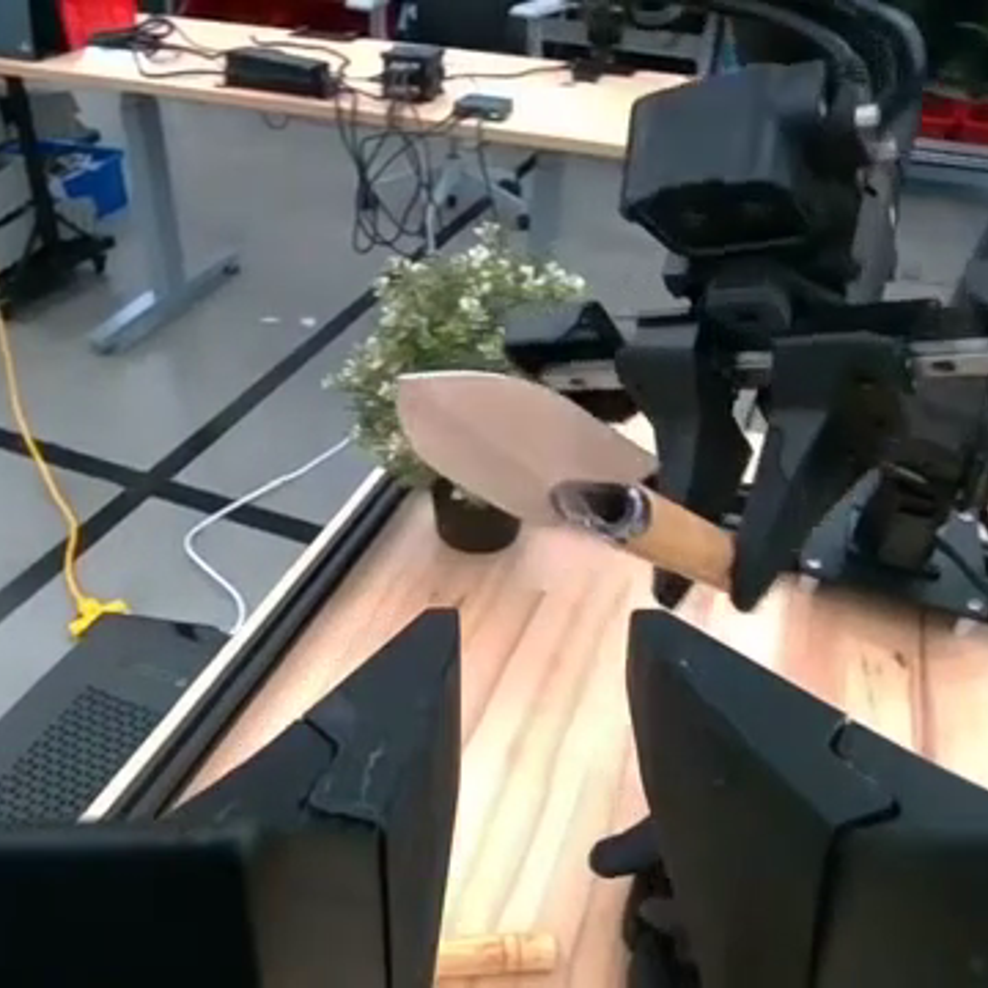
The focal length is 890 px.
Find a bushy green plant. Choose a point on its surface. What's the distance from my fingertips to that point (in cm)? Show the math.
Where the fingertips would meet: pixel (550, 657), depth ≈ 11.0 cm
Bushy green plant: pixel (445, 297), depth ≈ 55.4 cm
Ahead = object depth - fingertip depth = 55.4 - 11.0 = 44.4 cm
Right of the fingertips ≈ -2.4 cm
Down from the fingertips ≈ -14.6 cm
Straight-line distance = sqrt(ahead^2 + right^2 + down^2) = sqrt(44.4^2 + (-2.4)^2 + (-14.6)^2) = 46.8 cm
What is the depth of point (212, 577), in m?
1.879
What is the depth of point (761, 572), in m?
0.251
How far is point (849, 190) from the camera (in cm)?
25.4
